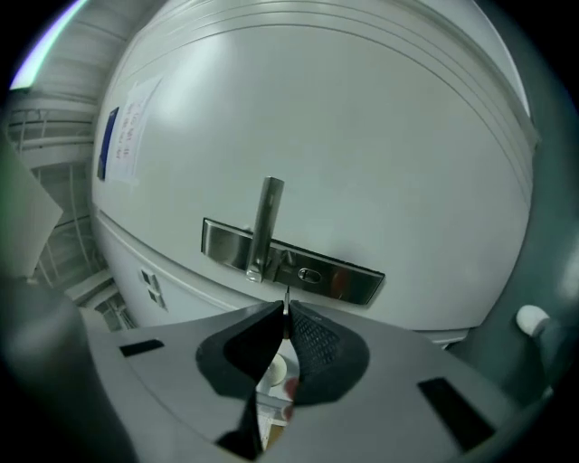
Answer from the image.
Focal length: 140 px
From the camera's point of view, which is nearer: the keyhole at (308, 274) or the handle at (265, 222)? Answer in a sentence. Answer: The handle sits closer.
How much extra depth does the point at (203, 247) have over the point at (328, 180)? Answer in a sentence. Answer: It's 54 mm farther away.
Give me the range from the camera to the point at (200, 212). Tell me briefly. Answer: Maybe 223 mm.
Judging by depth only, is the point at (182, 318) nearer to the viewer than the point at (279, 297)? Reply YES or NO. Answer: NO
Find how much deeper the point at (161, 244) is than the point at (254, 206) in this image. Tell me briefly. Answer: 54 mm.
